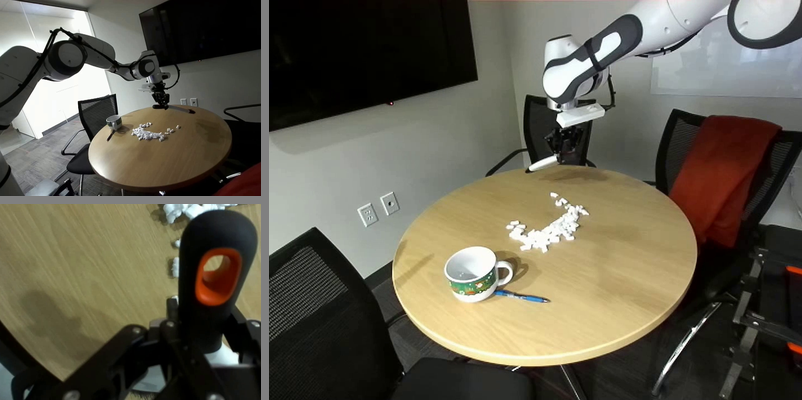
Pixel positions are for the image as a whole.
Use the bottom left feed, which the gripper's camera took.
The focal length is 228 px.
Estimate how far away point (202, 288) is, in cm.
12.4
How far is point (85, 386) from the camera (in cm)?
8.2
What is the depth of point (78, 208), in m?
0.309
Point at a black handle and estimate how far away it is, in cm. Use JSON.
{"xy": [217, 229], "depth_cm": 9.8}
